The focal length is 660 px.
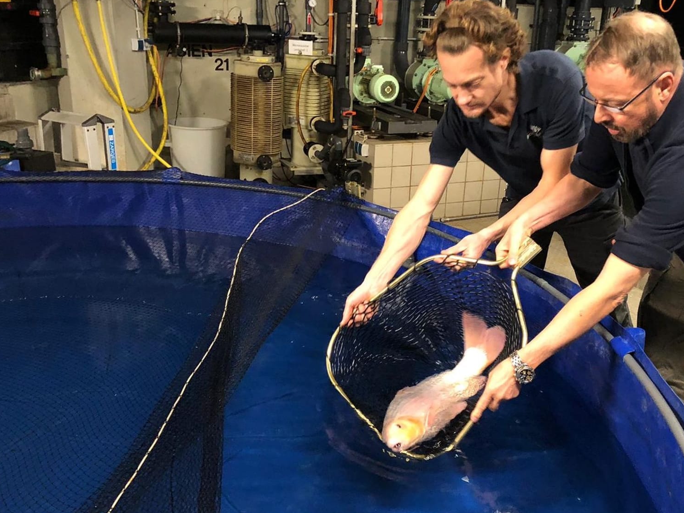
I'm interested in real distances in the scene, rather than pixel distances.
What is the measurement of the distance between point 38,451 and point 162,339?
2.07ft

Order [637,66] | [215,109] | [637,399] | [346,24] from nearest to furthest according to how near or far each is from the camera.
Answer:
[637,66]
[637,399]
[346,24]
[215,109]

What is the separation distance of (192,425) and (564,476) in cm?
101

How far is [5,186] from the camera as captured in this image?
10.3ft

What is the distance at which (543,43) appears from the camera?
199 inches

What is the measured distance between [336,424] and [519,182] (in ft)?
3.11

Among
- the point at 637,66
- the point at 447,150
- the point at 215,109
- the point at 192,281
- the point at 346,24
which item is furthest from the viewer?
the point at 215,109

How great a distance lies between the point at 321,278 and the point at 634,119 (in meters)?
1.77

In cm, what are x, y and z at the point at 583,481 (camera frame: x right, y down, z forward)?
(66, 61, 174)

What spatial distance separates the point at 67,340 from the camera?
2.36 m

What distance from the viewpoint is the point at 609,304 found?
1.37 metres

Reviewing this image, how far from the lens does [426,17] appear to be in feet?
14.8

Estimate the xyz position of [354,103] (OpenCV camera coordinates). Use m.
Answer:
(0.08, -1.01, 4.38)

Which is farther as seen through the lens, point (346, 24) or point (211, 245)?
point (346, 24)

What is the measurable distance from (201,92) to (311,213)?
2.16 meters

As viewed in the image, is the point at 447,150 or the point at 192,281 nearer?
the point at 447,150

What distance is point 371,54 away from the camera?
495 cm

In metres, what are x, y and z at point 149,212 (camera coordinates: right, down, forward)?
(-0.95, -0.22, 3.30)

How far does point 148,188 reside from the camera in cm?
324

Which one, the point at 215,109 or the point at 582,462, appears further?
the point at 215,109

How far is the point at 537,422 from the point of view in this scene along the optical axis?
6.56 ft

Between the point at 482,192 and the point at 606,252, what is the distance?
2164 millimetres

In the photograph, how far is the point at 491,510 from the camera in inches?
65.1
